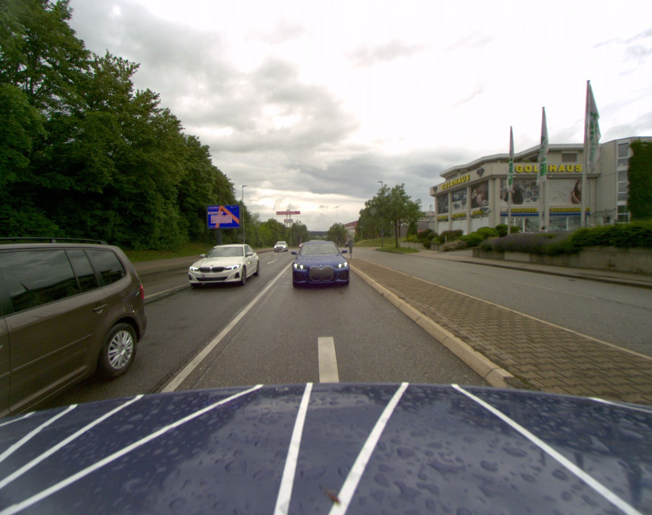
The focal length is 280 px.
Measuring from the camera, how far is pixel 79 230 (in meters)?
18.9

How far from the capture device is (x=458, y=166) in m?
45.0

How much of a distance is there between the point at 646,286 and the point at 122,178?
26622mm

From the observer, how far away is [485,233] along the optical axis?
31.6 meters

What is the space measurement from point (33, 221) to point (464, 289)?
22642mm

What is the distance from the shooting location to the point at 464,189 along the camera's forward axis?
141 feet

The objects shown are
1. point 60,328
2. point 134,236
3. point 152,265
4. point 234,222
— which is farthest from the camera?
point 234,222

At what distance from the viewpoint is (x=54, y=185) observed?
15869 millimetres

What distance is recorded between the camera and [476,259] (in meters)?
20.5

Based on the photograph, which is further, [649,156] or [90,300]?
[649,156]

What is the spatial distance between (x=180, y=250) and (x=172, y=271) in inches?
643

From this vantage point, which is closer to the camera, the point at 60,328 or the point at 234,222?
the point at 60,328

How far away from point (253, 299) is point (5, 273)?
588 cm

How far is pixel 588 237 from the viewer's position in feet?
43.3

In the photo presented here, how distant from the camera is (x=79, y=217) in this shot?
18.8 metres

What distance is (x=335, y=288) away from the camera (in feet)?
30.5

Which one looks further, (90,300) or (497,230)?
(497,230)

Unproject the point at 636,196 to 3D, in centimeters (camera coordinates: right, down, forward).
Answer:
(3505, -699, 3387)

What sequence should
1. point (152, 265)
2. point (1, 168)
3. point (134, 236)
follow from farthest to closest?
point (134, 236) > point (152, 265) > point (1, 168)

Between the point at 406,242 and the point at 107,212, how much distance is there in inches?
1749

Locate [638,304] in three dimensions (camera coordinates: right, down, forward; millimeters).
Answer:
(7510, 1109, 7357)

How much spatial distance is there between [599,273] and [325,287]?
468 inches

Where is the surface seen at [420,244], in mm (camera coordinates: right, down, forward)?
(14782, -2229, 45579)
